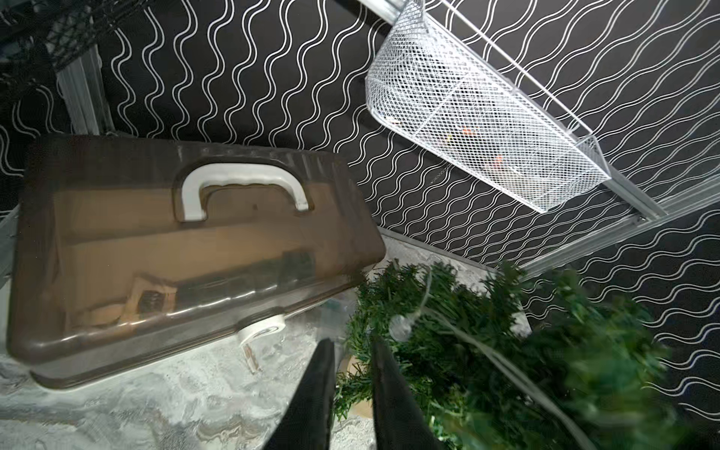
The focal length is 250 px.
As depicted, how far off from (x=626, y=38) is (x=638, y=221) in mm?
532

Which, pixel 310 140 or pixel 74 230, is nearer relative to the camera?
pixel 74 230

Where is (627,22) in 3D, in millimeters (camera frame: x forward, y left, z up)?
(367, -400, 261)

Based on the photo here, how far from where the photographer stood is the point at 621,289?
0.681 metres

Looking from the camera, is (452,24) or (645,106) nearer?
(452,24)

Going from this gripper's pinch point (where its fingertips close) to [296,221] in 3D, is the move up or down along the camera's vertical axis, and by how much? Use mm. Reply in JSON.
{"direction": "up", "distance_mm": 42}

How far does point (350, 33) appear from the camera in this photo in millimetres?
370

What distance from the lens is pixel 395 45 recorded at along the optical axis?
307mm

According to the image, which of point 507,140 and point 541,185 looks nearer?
point 507,140

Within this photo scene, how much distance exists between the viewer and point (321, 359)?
0.271ft

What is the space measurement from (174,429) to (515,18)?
2.227 feet

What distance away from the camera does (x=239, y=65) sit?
40.6 centimetres

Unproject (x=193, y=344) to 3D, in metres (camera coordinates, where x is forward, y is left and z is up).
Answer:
(0.233, 0.149, -0.114)

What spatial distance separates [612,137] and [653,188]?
24.5 cm

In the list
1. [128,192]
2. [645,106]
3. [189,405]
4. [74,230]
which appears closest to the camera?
[74,230]

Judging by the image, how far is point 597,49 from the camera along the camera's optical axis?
0.393m

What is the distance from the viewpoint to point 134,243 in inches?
7.63

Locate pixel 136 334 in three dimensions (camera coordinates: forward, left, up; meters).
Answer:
(0.175, 0.152, -0.079)

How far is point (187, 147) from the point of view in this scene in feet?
0.847

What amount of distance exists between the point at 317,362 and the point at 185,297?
0.542 ft

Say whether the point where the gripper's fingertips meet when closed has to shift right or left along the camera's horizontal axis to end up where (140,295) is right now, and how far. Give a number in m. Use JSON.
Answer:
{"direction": "left", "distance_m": 0.154}

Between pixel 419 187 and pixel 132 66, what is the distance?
0.568 meters

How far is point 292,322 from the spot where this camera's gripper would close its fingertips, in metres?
0.377

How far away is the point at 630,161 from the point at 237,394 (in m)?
0.865

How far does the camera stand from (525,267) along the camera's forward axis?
88.1 cm

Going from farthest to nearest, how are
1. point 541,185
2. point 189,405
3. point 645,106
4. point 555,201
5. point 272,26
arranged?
point 645,106, point 555,201, point 541,185, point 272,26, point 189,405

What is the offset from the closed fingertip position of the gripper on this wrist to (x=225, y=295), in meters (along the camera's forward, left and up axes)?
(0.114, 0.108, -0.014)
